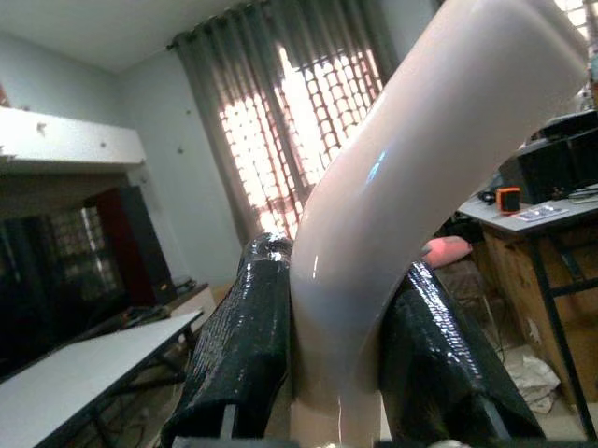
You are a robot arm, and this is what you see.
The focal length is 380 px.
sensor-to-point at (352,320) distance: 68 mm
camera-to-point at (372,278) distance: 65 mm
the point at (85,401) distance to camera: 906 mm
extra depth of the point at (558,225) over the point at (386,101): 932 mm
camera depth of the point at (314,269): 68 mm
